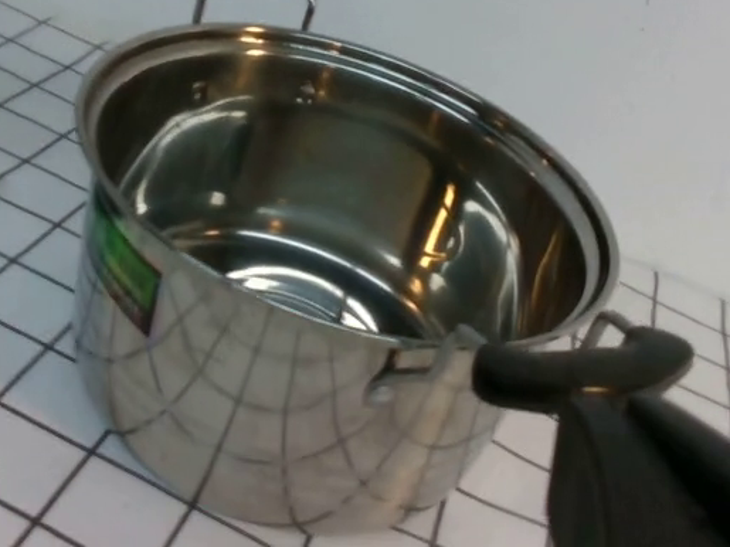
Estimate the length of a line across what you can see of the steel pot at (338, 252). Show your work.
True span ≈ 24.7 cm
Edges: (177, 492), (476, 97)
Span in the image = sqrt((476 - 177)^2 + (492 - 97)^2) = 495 px
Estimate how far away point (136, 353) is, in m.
0.34
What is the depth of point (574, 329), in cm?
30.4
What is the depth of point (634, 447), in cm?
9.8
